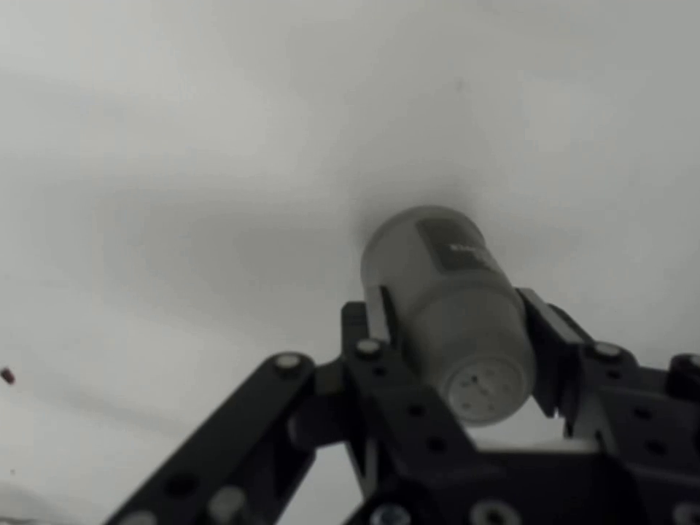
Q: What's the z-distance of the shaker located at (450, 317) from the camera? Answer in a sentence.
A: That's 130 millimetres.
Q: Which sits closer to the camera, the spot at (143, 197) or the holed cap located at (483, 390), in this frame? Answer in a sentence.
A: Pretty sure it's the holed cap located at (483, 390).
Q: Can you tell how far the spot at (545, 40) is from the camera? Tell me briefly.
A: Roughly 166 millimetres from the viewpoint.
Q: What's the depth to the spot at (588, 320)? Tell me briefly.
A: About 210 millimetres.
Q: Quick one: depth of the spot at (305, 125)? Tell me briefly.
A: About 171 millimetres from the camera.
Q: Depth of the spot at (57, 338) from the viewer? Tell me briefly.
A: About 196 millimetres from the camera.
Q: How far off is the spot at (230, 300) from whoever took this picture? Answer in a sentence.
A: The spot at (230, 300) sits about 195 millimetres away.
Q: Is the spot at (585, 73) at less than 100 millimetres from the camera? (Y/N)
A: N
